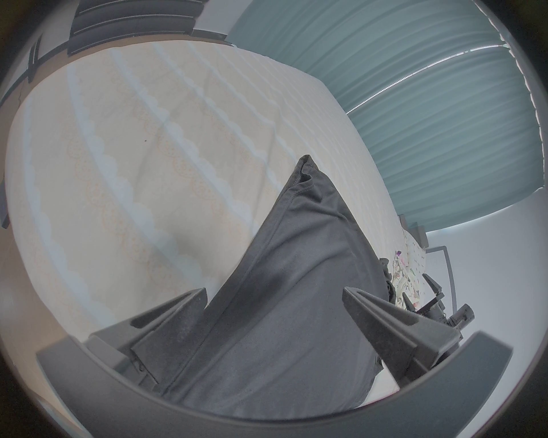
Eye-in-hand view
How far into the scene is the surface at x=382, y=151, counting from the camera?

From the lens, the surface at x=382, y=151 is about 118.7 cm away.

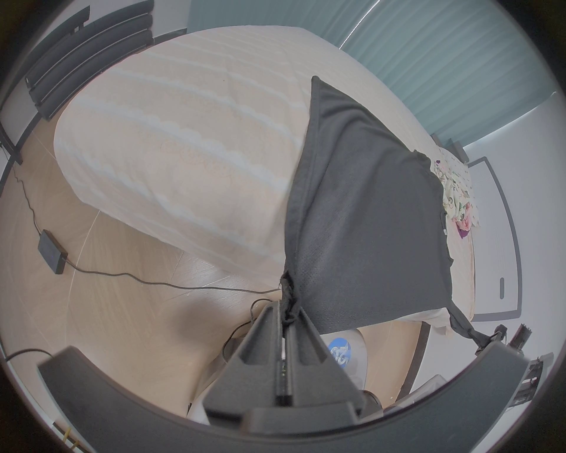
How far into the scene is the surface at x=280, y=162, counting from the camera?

From the lens, the surface at x=280, y=162 is about 16.4 cm away.

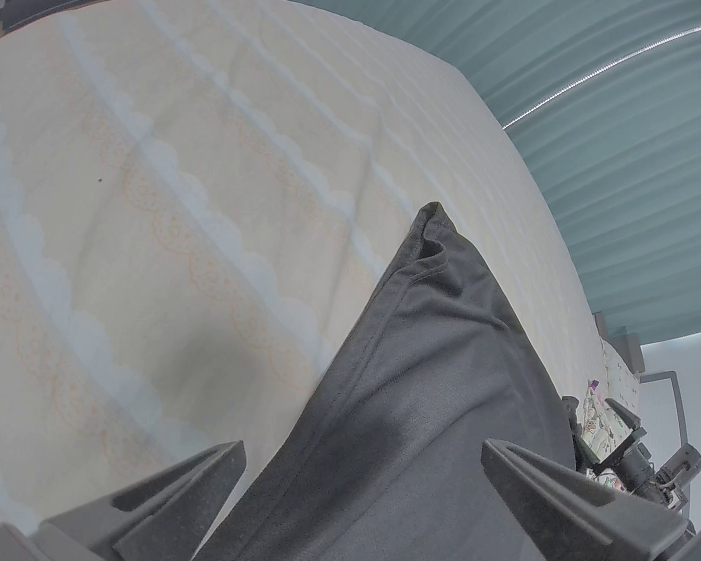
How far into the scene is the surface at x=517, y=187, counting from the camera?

From the lens, the surface at x=517, y=187 is about 61.9 cm away.

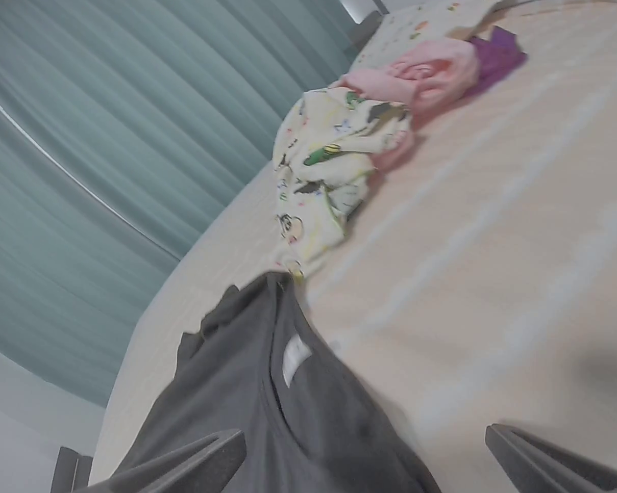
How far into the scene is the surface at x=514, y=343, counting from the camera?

From the lens, the surface at x=514, y=343 is about 9.1 cm away.

